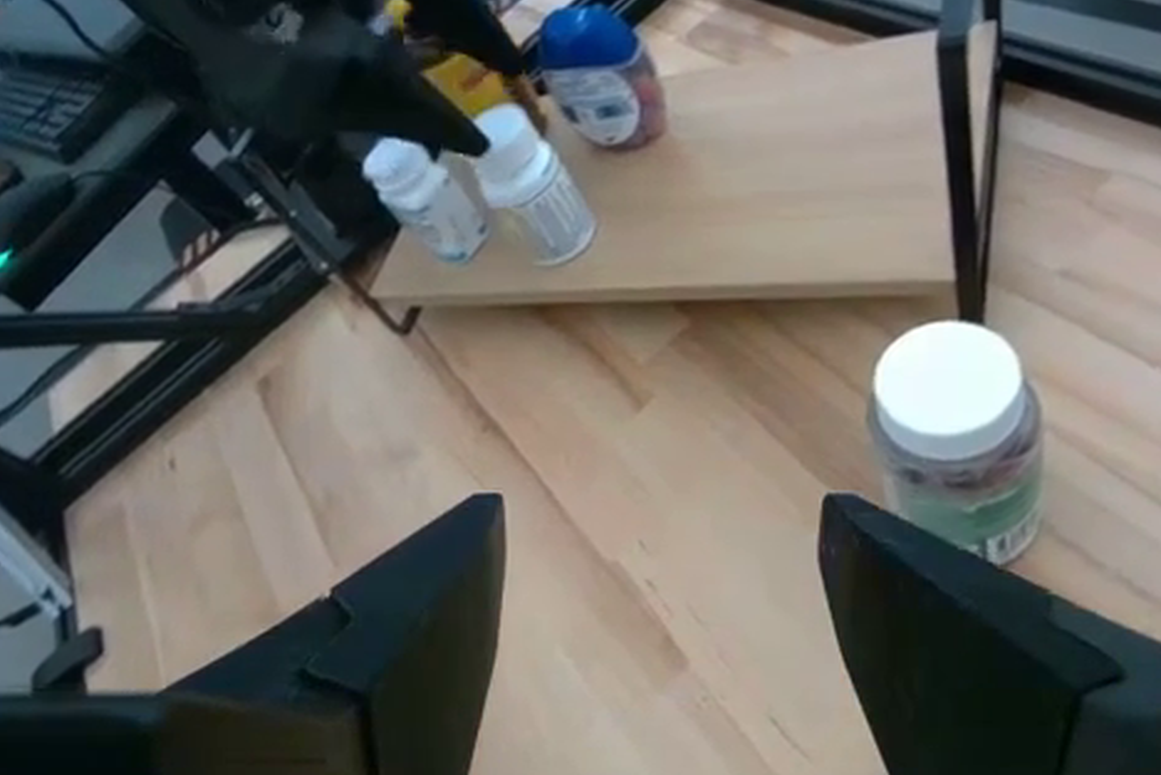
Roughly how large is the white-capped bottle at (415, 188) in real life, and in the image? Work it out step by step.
Real size ≈ 9.4 cm
Edge pixels: (374, 147), (477, 251)
Size in pixels = √((477 − 374)² + (251 − 147)²) = 146 px
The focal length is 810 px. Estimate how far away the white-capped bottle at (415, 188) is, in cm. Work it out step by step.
Distance from the camera = focal length × real size ÷ size in pixels = 810 × 9.4 ÷ 146 = 52.2 cm
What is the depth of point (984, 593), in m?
0.08
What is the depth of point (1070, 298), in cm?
41.0
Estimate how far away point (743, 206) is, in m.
0.48
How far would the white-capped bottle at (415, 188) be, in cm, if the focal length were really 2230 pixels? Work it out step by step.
Distance from the camera = focal length × real size ÷ size in pixels = 2230 × 9.4 ÷ 146 = 143.6 cm
